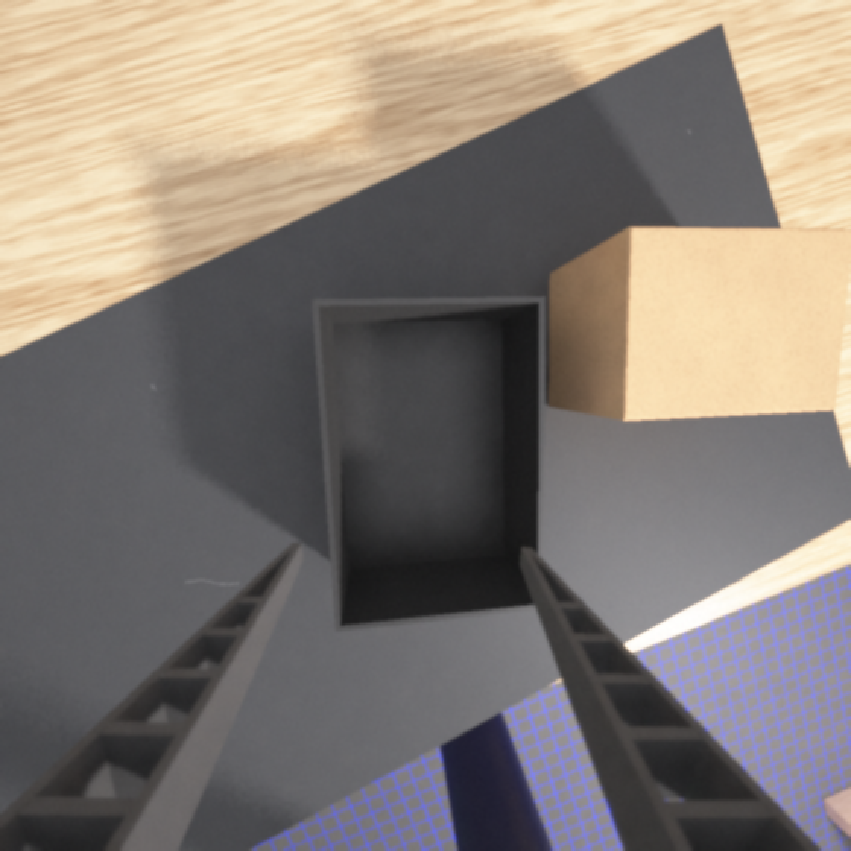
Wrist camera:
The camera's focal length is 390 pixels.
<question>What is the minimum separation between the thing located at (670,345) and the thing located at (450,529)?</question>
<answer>about 3.0 cm</answer>
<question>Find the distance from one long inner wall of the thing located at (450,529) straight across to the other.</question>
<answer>about 10.5 cm</answer>
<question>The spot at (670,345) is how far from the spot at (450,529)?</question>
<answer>about 16.5 cm</answer>
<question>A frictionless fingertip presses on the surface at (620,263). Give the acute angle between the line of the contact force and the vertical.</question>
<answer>about 89°</answer>
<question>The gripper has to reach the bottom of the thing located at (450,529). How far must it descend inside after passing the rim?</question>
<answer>about 5.9 cm</answer>
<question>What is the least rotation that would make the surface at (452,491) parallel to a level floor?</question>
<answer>about 0°</answer>
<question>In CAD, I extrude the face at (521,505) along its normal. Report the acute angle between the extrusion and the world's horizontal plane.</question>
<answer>about 0°</answer>
